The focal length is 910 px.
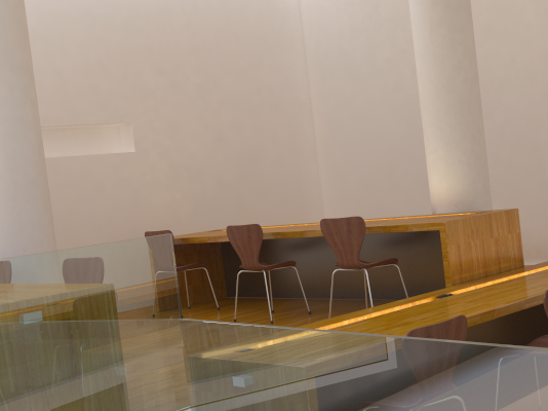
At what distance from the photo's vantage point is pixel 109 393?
12.2 feet

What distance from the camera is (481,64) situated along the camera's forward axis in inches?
315

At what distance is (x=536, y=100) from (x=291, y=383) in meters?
4.99

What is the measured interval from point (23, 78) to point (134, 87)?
9.05 feet

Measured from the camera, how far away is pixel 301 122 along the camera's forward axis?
9.57 metres

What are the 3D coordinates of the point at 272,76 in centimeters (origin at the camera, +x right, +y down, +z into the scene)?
(-1, -131, 935)

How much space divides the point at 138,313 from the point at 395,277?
10.2 feet

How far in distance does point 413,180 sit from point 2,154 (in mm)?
4389

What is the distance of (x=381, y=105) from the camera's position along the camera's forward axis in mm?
8939

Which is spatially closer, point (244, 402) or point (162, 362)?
point (244, 402)

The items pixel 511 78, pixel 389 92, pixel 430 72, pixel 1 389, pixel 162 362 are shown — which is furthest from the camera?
pixel 389 92

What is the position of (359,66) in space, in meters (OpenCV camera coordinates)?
(0.86, -1.39, 9.10)

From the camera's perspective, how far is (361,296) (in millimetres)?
6874

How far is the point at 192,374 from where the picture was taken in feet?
13.0

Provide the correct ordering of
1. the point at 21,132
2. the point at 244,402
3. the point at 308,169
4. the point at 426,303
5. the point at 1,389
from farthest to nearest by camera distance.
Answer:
the point at 308,169 > the point at 21,132 > the point at 426,303 > the point at 244,402 > the point at 1,389

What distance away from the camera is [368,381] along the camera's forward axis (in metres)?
3.03

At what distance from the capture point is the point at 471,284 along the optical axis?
5.24 meters

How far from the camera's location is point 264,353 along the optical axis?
3.51 metres

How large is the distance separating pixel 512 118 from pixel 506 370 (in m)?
5.58

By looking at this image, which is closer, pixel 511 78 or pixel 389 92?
pixel 511 78

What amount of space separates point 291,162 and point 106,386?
19.4 feet

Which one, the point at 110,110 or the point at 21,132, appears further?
the point at 110,110

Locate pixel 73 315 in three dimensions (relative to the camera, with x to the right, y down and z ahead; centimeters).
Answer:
(-79, 44, 364)
